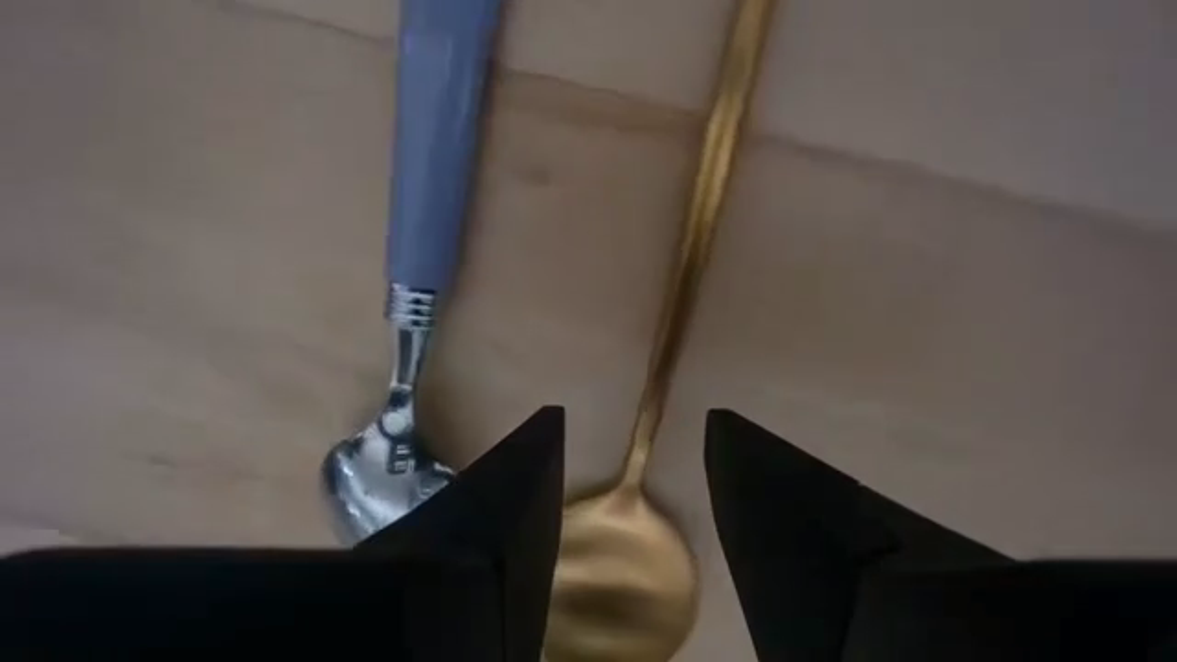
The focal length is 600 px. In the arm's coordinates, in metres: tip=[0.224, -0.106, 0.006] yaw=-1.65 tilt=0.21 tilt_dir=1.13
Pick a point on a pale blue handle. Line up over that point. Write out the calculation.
Pale blue handle: at (433, 184)
Going straight down, the gripper lands at: (657, 402)
Error right in the image ≈ -0.043 m
Error up in the image ≈ 0.046 m
Image right, in the arm's axes = (cos(yaw), sin(yaw)) = (cos(-1.65), sin(-1.65)) = (-0.079, -0.997)
Image up, in the arm's axes = (-sin(yaw), cos(yaw)) = (0.997, -0.079)
Move = error right × image right + error up × image up = -0.043 × (-0.079, -0.997) + 0.046 × (0.997, -0.079) = (0.049, 0.039) m
Goal = tip + move = (0.224, -0.106) + (0.049, 0.039) = (0.273, -0.067) m
Distance to move = √(0.049² + 0.039²) = 0.063 m
Lined up to begin with (within 0.02 m)? 0.063 ≥ 0.02, so no
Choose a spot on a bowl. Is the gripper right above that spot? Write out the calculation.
Bowl: at (617, 570)
Going straight down, the gripper lands at: (657, 402)
Error right in the image ≈ -0.008 m
Error up in the image ≈ -0.039 m
Image right, in the arm's axes = (cos(yaw), sin(yaw)) = (cos(-1.65), sin(-1.65)) = (-0.079, -0.997)
Image up, in the arm's axes = (-sin(yaw), cos(yaw)) = (0.997, -0.079)
Move = error right × image right + error up × image up = -0.008 × (-0.079, -0.997) + (-0.039) × (0.997, -0.079) = (-0.038, 0.011) m
Goal = tip + move = (0.224, -0.106) + (-0.038, 0.011) = (0.186, -0.095) m
Distance to move = √((-0.038)² + 0.011²) = 0.040 m
Lined up (within 0.02 m)? 0.040 ≥ 0.02, so no
